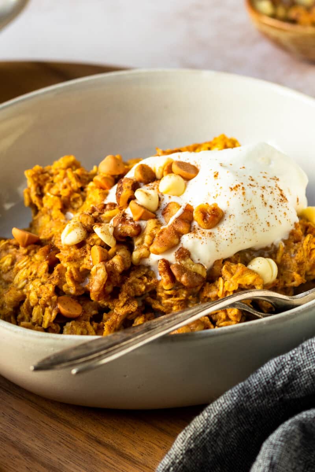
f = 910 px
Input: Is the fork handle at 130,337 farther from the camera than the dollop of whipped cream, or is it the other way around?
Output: The dollop of whipped cream
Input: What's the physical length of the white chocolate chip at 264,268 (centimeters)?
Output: Approx. 1.1 centimeters
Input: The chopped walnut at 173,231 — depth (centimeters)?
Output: Approx. 34.4 centimeters
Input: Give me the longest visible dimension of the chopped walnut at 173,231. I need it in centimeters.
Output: Approx. 2.3 centimeters
